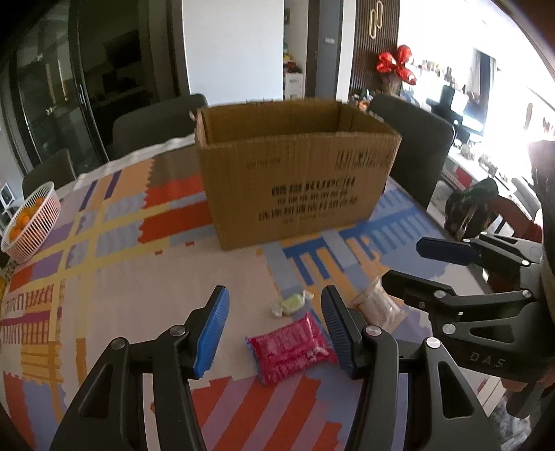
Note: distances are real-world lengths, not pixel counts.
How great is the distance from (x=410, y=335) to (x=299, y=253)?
17.7cm

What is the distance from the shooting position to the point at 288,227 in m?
0.27

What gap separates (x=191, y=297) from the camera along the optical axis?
0.23m

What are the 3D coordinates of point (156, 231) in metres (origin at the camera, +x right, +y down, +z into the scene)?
(-0.185, -0.007, 0.297)

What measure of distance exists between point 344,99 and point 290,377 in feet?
8.91

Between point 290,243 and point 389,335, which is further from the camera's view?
point 290,243

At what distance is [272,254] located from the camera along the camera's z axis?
0.890 ft

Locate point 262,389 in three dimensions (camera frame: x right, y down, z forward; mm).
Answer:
(-12, 147, 165)

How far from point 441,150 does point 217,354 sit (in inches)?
30.36

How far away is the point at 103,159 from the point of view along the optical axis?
1.09 metres

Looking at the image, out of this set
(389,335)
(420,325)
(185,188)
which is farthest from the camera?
(185,188)

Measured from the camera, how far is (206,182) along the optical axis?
187 millimetres

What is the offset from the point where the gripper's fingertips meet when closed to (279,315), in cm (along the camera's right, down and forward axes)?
(0.5, 4.8, 8.3)

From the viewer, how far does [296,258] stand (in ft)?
0.88

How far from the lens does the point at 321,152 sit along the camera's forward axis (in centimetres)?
19.1

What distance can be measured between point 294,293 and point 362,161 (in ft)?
0.55

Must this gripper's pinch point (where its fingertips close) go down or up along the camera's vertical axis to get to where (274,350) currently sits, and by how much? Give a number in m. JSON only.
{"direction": "down", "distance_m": 0.073}

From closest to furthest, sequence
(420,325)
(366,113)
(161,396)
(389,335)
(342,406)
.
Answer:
(161,396) → (389,335) → (342,406) → (420,325) → (366,113)

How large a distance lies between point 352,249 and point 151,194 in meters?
0.37

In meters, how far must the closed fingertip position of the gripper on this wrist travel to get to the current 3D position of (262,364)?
0.10

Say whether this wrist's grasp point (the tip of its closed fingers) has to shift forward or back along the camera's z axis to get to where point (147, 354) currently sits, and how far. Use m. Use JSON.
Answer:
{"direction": "back", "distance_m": 0.068}

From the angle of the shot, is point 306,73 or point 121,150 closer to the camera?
point 121,150

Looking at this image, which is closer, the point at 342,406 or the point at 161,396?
the point at 161,396

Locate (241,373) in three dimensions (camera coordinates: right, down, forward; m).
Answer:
(-0.033, 0.134, 0.176)

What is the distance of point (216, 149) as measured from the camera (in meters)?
0.16

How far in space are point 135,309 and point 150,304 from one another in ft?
0.07

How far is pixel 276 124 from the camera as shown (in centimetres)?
29.2
